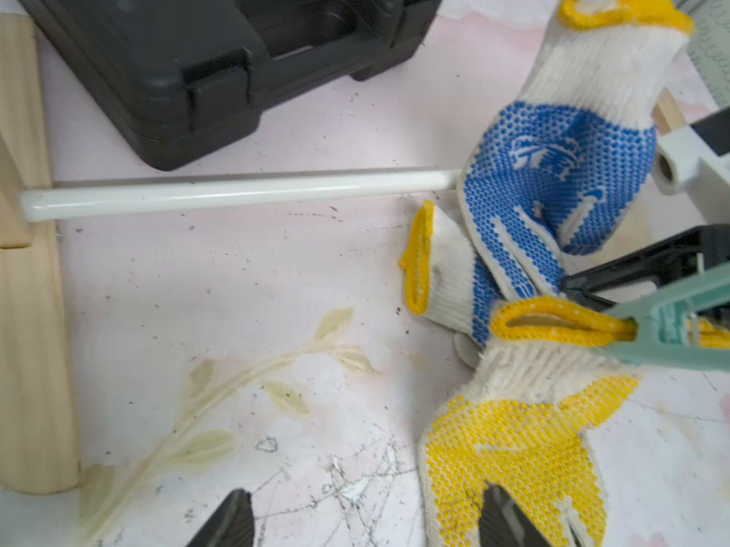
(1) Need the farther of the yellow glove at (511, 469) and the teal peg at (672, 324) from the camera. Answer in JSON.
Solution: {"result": "yellow glove"}
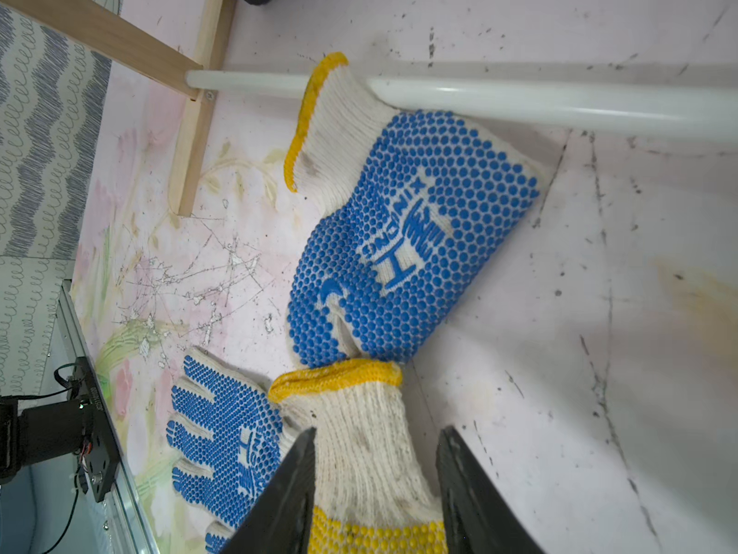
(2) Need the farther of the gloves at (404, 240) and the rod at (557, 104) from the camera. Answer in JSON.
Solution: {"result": "gloves"}
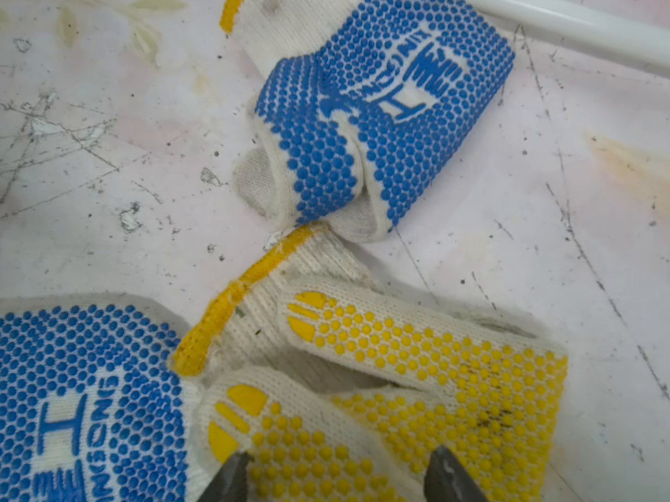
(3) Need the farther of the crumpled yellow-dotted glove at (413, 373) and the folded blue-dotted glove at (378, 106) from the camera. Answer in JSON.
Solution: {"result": "folded blue-dotted glove"}
